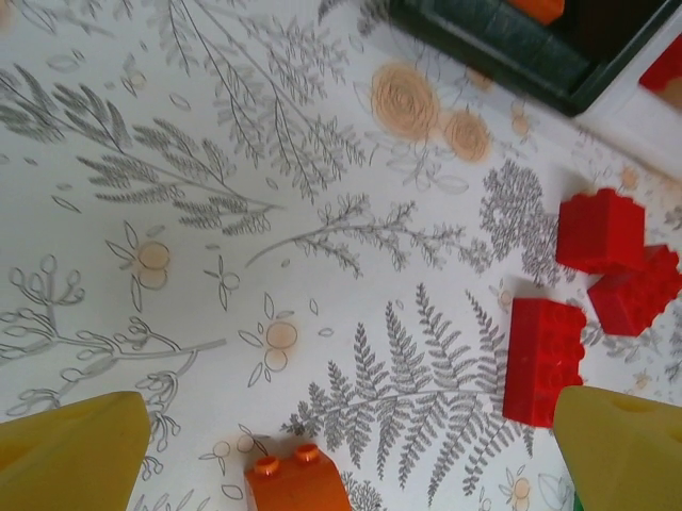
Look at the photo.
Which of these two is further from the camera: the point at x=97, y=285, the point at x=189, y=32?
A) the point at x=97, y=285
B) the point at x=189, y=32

B)

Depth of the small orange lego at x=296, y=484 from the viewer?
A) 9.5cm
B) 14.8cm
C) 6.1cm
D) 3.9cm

B)

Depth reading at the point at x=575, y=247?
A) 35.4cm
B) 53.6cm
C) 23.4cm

C)

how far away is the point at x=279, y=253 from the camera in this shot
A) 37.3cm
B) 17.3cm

B)

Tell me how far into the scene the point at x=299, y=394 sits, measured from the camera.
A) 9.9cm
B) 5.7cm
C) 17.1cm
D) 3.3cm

C)

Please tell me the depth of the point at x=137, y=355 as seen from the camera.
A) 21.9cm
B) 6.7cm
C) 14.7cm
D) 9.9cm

C)

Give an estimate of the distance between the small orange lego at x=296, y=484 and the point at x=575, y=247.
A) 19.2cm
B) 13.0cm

A)

